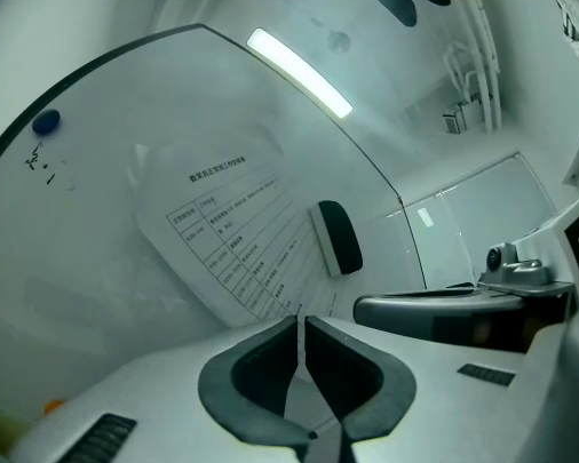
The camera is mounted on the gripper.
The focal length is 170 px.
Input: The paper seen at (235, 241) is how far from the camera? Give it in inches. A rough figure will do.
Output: about 6 inches
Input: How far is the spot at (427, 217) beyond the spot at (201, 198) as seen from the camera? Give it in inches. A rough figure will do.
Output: about 70 inches
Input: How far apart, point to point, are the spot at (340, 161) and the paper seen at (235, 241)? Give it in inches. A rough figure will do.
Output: about 16 inches
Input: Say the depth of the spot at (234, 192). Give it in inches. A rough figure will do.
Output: about 7 inches
